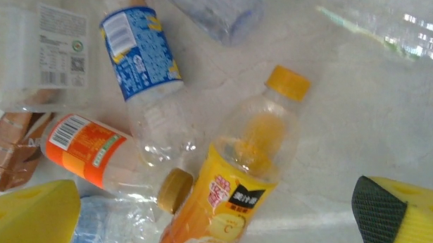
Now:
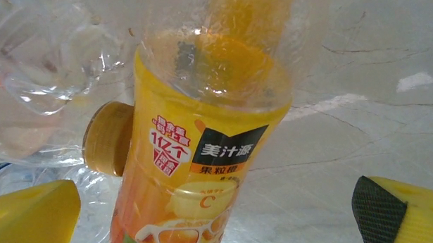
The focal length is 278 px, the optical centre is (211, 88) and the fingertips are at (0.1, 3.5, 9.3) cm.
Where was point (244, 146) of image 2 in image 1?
[253, 198]
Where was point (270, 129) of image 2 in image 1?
[265, 193]
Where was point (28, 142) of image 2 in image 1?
[123, 179]
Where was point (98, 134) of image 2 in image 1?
[170, 183]
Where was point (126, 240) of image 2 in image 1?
out of view
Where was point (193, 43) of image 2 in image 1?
[240, 145]
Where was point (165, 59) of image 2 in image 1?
[226, 150]
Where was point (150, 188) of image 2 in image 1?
[200, 214]
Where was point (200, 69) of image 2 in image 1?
[241, 157]
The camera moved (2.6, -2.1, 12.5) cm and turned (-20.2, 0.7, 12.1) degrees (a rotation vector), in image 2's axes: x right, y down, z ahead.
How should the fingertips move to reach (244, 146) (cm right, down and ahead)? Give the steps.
Same point in image 1: (253, 198)
Lens distortion: small
Corrected for the turn = (253, 198) rotated by (20.2, -0.7, -12.1) degrees = (258, 85)
Disparity in y = 85 - 146 = -61 px
Pixels from centre = 85 - 88 = -3 px
Depth = (focal length * move down - pixels from centre * move ahead) / disparity = (278 * (-2.1) - (-3) * 12.5) / (-61) = (-583.8 - (-37.5)) / (-61) = -546.3 / (-61) = 9.0 cm
Right of the camera = (x - centre x) * depth / focal length = (244 - 211) * 9.0 / 278 = 1.1 cm
Down from the camera = (y - centre y) * depth / focal length = (146 - 88) * 9.0 / 278 = 1.9 cm
From the fingertips = (right, down, depth) - fingertips = (1.1, 1.9, 9.0) - (0.1, 3.5, 9.3) = (1.0, -1.6, -0.3) cm
Between the fingers? maybe
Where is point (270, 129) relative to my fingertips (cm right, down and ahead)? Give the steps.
Same point in image 1: (265, 193)
Lens distortion: small
Corrected for the turn = (265, 193) rotated by (20.2, -0.7, -12.1) degrees = (268, 79)
Disparity in y = 79 - 129 = -50 px
Pixels from centre = 79 - 88 = -9 px
Depth = (focal length * move down - pixels from centre * move ahead) / disparity = (278 * (-2.1) - (-9) * 12.5) / (-50) = (-583.8 - (-112.5)) / (-50) = -471.3 / (-50) = 9.4 cm
Right of the camera = (x - centre x) * depth / focal length = (270 - 211) * 9.4 / 278 = 2.0 cm
Down from the camera = (y - centre y) * depth / focal length = (129 - 88) * 9.4 / 278 = 1.4 cm
From the fingertips = (right, down, depth) - fingertips = (2.0, 1.4, 9.4) - (0.1, 3.5, 9.3) = (1.9, -2.1, 0.1) cm
Between the fingers? maybe
